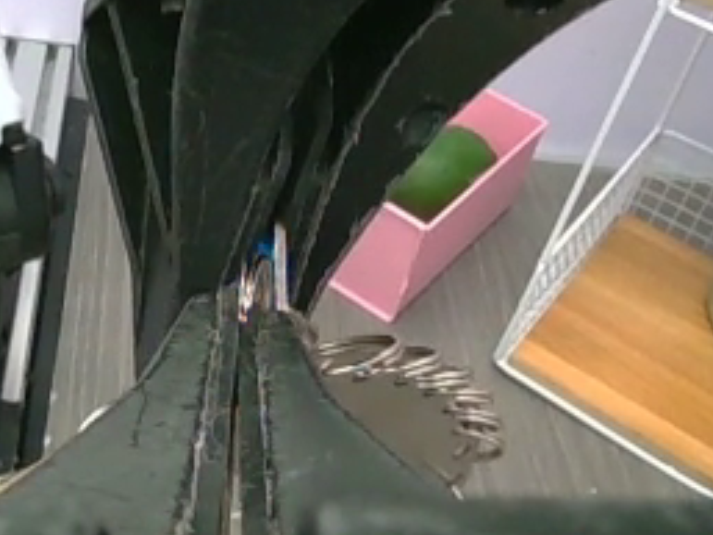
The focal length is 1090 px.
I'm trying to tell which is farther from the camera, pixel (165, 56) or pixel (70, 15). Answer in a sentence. Of pixel (165, 56) and pixel (70, 15), the one sitting further away is pixel (70, 15).
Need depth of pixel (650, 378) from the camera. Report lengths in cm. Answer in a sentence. The camera sees pixel (650, 378) at a depth of 65.1cm.
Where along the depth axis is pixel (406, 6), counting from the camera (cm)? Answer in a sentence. The camera sees pixel (406, 6) at a depth of 15.2cm.
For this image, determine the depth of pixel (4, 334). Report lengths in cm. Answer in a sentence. The z-distance from the camera to pixel (4, 334) is 55.6cm.
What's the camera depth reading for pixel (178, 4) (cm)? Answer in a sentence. The z-distance from the camera to pixel (178, 4) is 18.1cm.
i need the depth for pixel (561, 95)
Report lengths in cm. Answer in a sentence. In this image, the depth of pixel (561, 95) is roughly 83.6cm.
